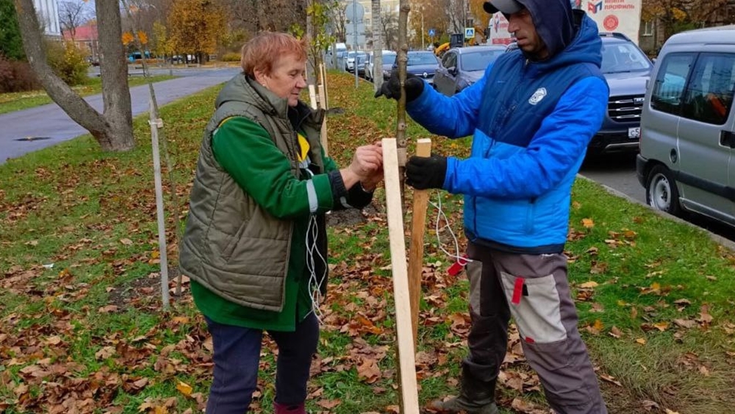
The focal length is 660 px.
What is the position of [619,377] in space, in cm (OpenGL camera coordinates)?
(145, -98, -377)

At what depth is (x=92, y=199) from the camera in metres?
9.55

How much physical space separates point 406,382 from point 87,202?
27.3 ft

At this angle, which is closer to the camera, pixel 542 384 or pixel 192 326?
pixel 542 384

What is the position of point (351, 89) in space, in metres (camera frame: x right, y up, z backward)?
(-0.62, 4.61, -25.69)

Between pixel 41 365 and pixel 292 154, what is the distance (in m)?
2.84

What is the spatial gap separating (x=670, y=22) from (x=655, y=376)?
125 feet

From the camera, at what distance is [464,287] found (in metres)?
5.22

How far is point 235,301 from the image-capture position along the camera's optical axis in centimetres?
249

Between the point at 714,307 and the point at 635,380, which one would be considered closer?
the point at 635,380

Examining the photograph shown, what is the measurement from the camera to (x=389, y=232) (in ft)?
7.38

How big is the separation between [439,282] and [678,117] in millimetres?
3200

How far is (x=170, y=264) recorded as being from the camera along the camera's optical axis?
6.31 metres

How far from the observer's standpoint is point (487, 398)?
340 cm

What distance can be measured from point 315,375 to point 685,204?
4.52 metres

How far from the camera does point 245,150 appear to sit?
238cm

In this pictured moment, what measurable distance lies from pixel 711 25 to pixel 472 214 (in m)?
37.8

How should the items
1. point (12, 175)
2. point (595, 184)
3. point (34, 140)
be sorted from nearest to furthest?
1. point (595, 184)
2. point (12, 175)
3. point (34, 140)

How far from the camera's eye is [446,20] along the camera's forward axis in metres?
71.2

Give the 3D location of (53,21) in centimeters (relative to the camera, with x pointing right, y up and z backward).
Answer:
(-3198, 1885, -6675)

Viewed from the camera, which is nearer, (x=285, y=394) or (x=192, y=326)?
(x=285, y=394)

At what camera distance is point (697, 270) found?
198 inches

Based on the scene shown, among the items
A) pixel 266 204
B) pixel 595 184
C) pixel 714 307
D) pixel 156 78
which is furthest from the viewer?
pixel 156 78
